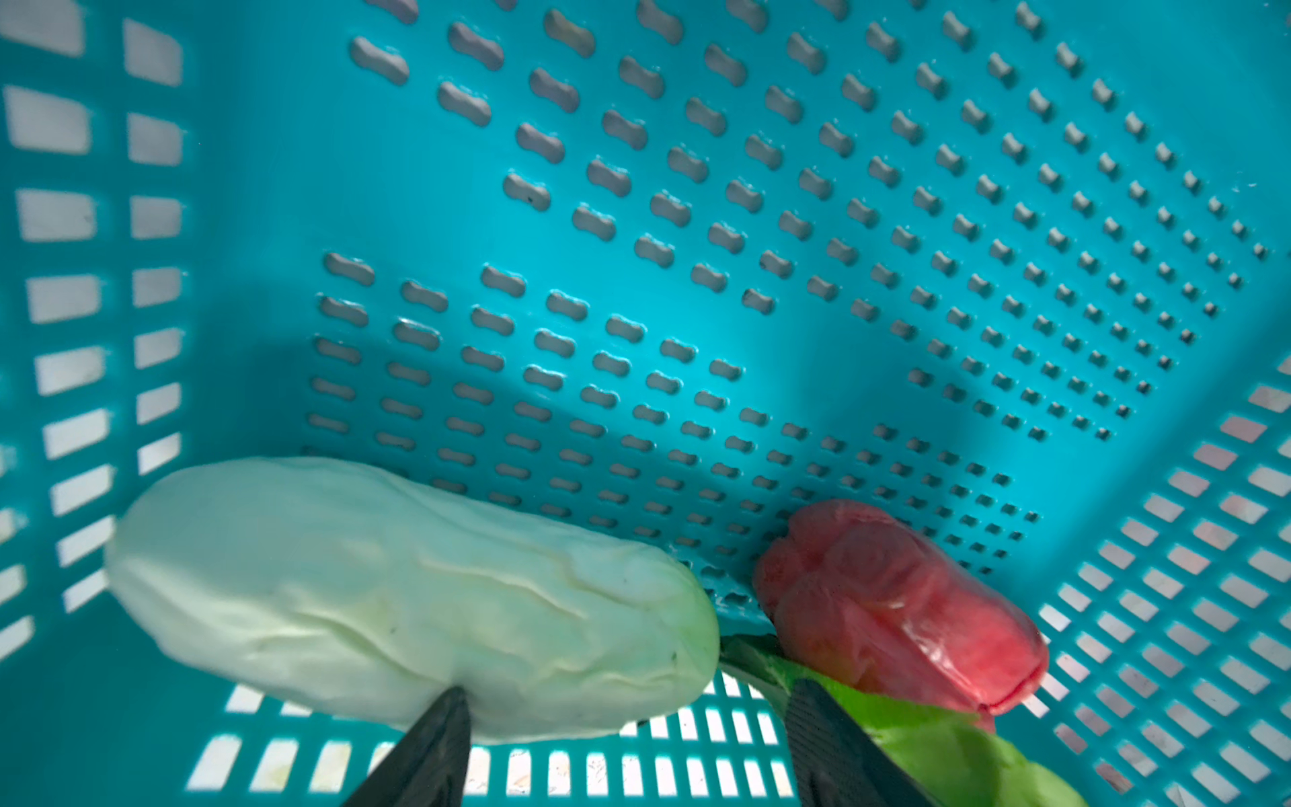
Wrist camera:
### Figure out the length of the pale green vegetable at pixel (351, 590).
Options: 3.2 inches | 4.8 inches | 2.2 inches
4.8 inches

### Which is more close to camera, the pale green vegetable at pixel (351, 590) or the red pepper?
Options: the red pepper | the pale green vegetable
the pale green vegetable

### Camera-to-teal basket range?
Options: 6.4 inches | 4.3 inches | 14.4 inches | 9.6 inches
4.3 inches

